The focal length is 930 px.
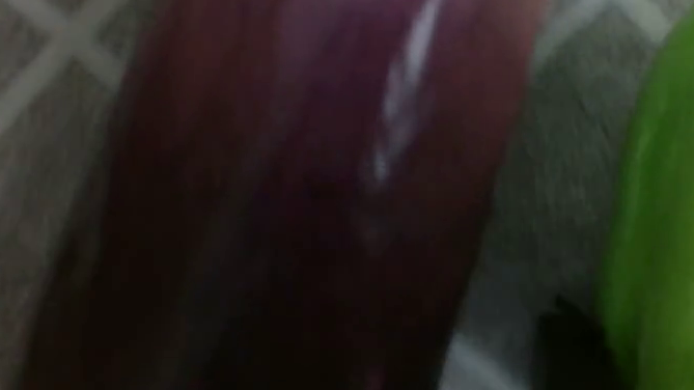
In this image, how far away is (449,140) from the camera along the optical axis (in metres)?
0.08

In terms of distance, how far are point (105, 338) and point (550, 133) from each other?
5.8 cm

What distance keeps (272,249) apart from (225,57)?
0.63 inches

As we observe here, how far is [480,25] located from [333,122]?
15 millimetres

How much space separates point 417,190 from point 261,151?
0.044 ft

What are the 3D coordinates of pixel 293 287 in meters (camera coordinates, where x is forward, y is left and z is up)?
(0.079, 0.004, -0.008)

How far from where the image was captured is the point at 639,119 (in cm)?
9.9

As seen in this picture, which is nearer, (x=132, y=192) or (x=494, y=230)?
(x=132, y=192)

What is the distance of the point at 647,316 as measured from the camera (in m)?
0.10

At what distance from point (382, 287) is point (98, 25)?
1.93 inches

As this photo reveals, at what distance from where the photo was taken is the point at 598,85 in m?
0.11

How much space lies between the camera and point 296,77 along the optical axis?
0.244 feet

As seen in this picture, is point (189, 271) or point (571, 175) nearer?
point (189, 271)

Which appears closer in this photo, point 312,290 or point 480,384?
point 312,290

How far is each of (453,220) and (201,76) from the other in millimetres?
25

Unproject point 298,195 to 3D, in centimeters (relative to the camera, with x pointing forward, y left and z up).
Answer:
(7.6, 0.4, 0.0)

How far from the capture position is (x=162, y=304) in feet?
0.26

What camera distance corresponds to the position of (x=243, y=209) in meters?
0.08

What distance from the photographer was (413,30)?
0.07 m

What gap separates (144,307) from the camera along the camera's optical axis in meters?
0.08

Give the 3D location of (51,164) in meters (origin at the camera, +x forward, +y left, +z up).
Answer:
(0.114, 0.035, 0.004)
